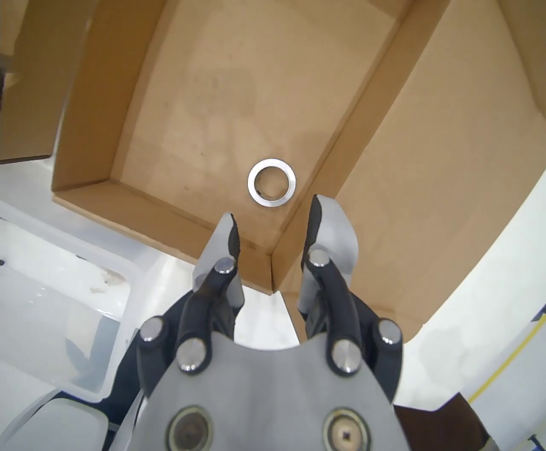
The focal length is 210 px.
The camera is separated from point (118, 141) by 0.20 metres.
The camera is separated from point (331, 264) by 0.09 metres.
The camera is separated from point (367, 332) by 0.07 metres.
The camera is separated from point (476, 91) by 0.16 metres.
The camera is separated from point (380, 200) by 0.18 metres.
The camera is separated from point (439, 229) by 0.23 metres.
